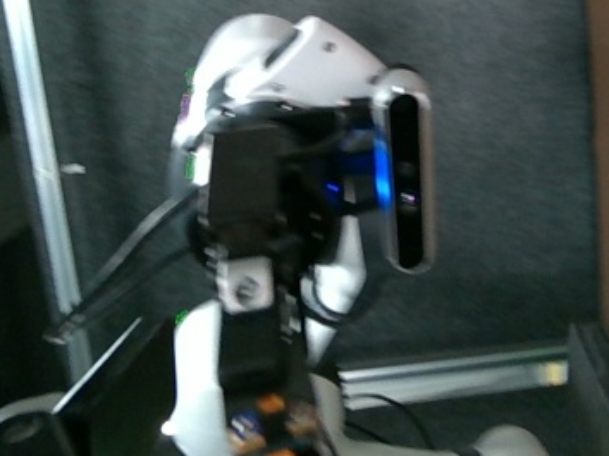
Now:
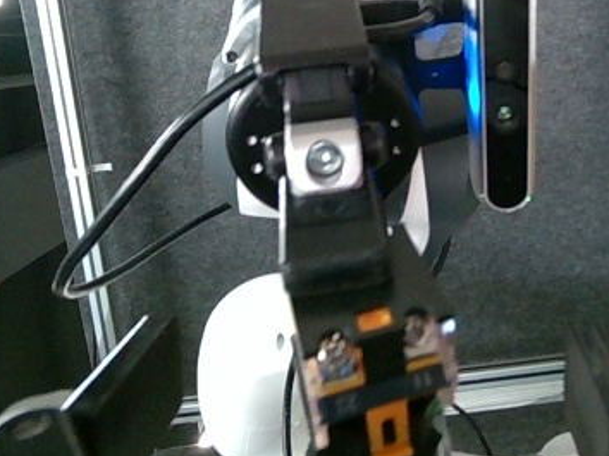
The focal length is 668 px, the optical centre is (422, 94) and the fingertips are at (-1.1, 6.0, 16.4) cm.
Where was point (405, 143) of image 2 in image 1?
[326, 229]
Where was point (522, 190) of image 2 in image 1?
[420, 256]
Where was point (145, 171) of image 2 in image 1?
[128, 257]
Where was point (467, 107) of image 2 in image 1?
[377, 195]
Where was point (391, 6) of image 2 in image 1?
[318, 114]
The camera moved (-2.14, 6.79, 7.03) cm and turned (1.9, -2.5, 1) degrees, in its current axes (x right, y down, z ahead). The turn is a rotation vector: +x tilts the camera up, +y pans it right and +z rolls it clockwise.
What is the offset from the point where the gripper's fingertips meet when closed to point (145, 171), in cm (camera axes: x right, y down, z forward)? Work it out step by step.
In image 1: (128, 257)
Lens distortion: small
Without the rotation = (128, 257) rotated by (-1.9, 2.5, -1) degrees = (163, 282)
Disparity in y = 282 - 171 = 111 px
Pixels from centre = 282 - 94 = 188 px
Depth = (focal length * move down - pixels from centre * move ahead) / disparity = (668 * 6.79 - 188 * 7.03) / 111 = (4535.72 - 1321.64) / 111 = 3214.08 / 111 = 29.0 cm
Right of the camera = (x - centre x) * depth / focal length = (145 - 422) * 29.0 / 668 = -12.0 cm
Down from the camera = (y - centre y) * depth / focal length = (171 - 94) * 29.0 / 668 = 3.3 cm
From the fingertips = (right, down, depth) - fingertips = (-12.0, 3.3, 29.0) - (-1.1, 6.0, 16.4) = (-10.9, -2.7, 12.6) cm
Between the fingers? no
